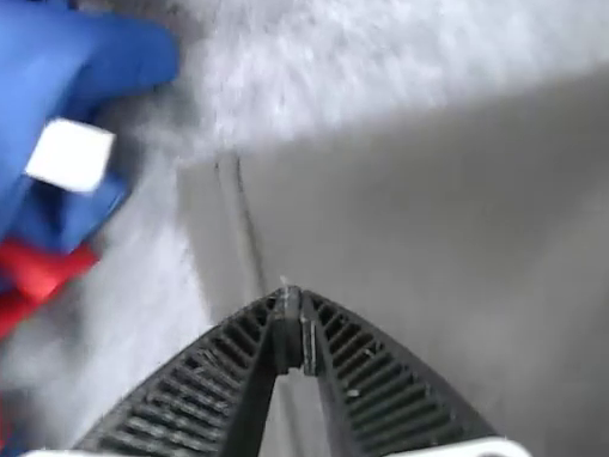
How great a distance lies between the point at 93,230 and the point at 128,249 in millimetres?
12

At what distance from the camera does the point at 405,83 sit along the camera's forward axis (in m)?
0.16

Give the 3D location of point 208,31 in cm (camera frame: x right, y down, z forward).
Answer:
(-2.9, -5.9, 16.3)

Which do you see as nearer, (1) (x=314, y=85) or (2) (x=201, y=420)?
(2) (x=201, y=420)

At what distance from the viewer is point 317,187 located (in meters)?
0.17

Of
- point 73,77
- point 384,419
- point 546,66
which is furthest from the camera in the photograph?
point 546,66

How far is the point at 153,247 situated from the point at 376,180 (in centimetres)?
7.2

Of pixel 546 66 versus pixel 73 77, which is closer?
pixel 73 77

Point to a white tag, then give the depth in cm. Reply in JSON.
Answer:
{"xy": [69, 153], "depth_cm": 13.4}

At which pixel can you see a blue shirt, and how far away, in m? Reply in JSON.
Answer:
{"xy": [34, 68], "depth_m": 0.127}

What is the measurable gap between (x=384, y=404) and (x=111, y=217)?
115mm

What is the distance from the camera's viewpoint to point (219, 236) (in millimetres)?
171

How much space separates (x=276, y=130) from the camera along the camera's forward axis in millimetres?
165

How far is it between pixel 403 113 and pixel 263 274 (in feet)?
0.21

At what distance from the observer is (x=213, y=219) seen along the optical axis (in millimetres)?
170

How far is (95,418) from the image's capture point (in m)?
0.18

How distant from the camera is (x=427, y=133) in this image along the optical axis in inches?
6.37

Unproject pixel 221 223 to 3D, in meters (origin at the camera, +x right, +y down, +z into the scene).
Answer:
(-0.026, -0.002, 0.170)

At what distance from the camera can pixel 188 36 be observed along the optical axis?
0.538ft
